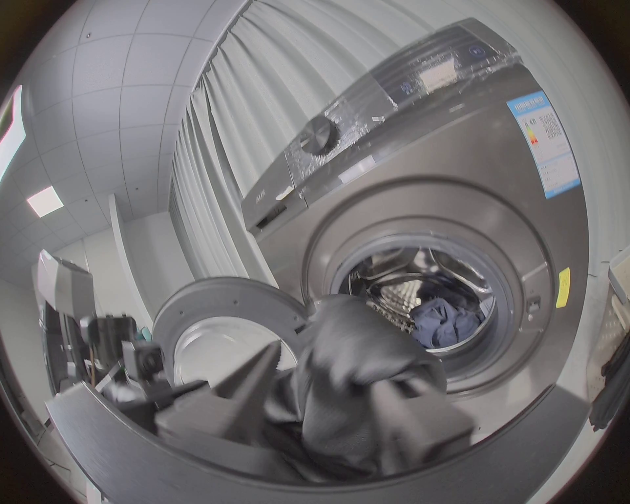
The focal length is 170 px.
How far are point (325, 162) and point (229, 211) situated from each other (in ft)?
4.20

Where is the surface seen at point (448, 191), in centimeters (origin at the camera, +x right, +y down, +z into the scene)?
(15.3, -6.9, 16.1)

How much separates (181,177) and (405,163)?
2670mm

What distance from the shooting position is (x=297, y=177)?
267 millimetres

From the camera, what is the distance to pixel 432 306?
436 millimetres

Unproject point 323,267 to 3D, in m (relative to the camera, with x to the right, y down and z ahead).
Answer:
(0.014, 0.031, 0.329)

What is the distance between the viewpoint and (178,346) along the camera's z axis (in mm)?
286

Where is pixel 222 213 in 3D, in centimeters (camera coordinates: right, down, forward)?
(-74.7, -30.1, 123.9)

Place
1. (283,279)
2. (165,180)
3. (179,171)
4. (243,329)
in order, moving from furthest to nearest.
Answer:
1. (165,180)
2. (179,171)
3. (283,279)
4. (243,329)

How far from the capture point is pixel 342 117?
0.19 meters

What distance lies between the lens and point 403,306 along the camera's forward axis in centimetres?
56.7

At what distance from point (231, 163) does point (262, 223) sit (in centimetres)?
117.2

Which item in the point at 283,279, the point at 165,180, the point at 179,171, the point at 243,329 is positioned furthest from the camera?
the point at 165,180

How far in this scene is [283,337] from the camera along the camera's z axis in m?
0.34

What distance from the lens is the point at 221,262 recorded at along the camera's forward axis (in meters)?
1.59

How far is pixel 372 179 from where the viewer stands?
0.674 ft

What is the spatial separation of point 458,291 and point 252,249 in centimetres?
133.2

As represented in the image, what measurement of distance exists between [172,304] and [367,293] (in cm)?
62.3

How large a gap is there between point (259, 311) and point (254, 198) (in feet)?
0.82

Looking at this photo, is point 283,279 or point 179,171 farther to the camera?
point 179,171

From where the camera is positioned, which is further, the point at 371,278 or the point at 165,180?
the point at 165,180

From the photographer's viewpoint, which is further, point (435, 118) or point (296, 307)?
point (296, 307)

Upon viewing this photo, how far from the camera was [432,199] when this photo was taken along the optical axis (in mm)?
177
